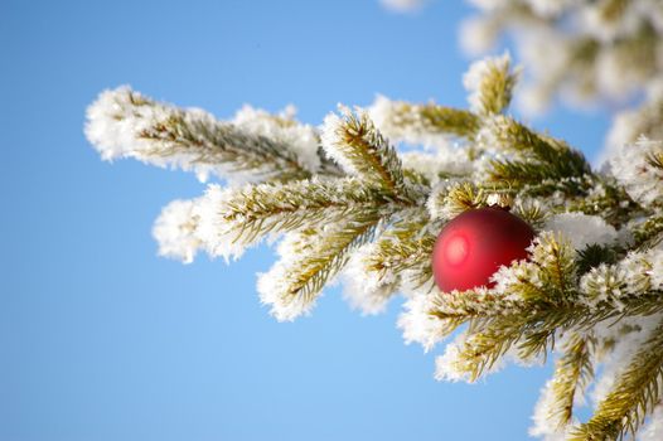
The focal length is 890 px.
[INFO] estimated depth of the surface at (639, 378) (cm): 47.7
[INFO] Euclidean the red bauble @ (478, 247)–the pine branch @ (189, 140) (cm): 20.7
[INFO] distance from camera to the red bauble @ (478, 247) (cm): 45.8
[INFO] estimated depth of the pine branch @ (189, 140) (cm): 56.3
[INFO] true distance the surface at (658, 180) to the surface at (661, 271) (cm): 6.6
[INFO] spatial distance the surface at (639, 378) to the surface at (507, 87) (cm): 31.3
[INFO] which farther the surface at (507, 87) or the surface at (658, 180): surface at (507, 87)
